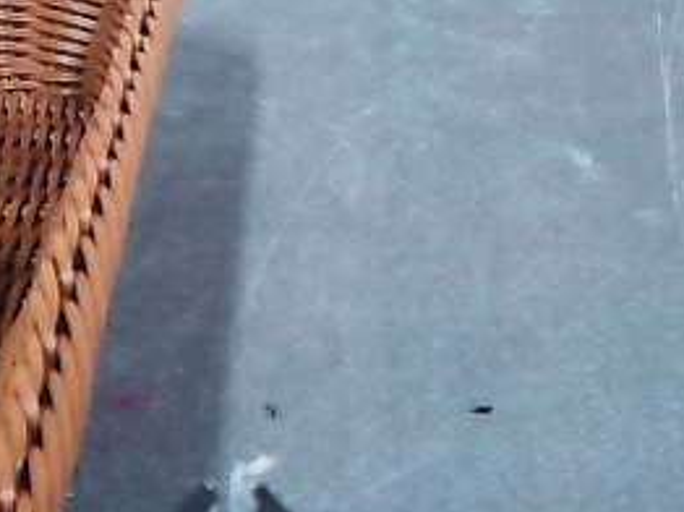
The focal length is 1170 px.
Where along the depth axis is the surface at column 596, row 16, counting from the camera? approximately 463mm
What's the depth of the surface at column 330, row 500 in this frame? approximately 271mm
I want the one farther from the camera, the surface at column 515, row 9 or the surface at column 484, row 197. the surface at column 515, row 9
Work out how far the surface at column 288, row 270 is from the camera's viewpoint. approximately 337mm
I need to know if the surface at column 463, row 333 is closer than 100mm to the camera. no
